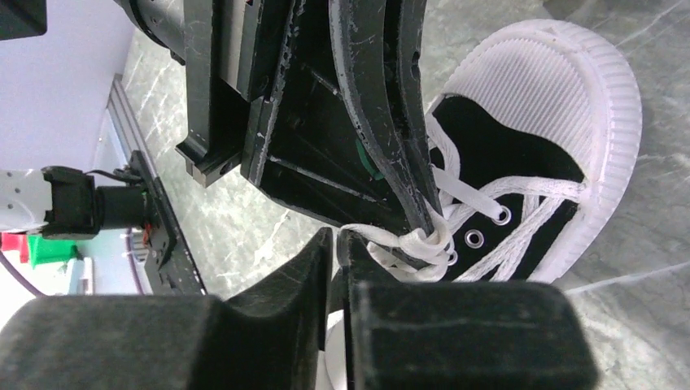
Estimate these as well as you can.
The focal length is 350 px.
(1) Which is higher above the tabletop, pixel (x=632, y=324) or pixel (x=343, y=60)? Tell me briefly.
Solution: Of pixel (x=632, y=324) and pixel (x=343, y=60), pixel (x=343, y=60) is higher.
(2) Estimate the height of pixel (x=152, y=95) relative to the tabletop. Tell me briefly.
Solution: Pixel (x=152, y=95) is 0 mm above the tabletop.
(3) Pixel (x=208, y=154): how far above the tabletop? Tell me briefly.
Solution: Measured up from the tabletop, pixel (x=208, y=154) is at 141 mm.
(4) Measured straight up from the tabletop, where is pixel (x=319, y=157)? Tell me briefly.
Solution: Relative to the tabletop, the height of pixel (x=319, y=157) is 110 mm.
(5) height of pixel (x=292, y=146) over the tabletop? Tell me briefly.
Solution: Relative to the tabletop, the height of pixel (x=292, y=146) is 119 mm.
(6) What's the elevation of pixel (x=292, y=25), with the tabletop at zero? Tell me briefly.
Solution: Relative to the tabletop, the height of pixel (x=292, y=25) is 146 mm.
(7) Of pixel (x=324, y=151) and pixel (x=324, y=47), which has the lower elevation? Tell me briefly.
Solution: Of pixel (x=324, y=151) and pixel (x=324, y=47), pixel (x=324, y=151) is lower.
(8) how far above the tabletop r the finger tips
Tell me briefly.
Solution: The tool tip's height over the tabletop is 94 mm.
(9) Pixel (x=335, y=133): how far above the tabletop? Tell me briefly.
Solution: Relative to the tabletop, the height of pixel (x=335, y=133) is 113 mm.
